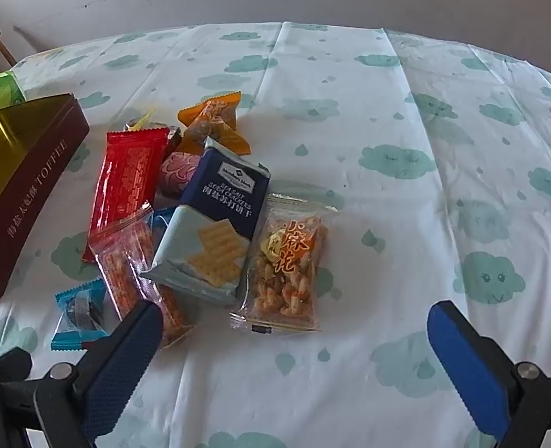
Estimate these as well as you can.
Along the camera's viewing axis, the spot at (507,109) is 13 inches out.
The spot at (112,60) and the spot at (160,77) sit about 6 inches from each other.
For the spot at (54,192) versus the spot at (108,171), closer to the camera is the spot at (108,171).
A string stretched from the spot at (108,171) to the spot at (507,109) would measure 18 inches.
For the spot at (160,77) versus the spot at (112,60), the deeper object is the spot at (112,60).
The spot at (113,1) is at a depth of 39 inches.
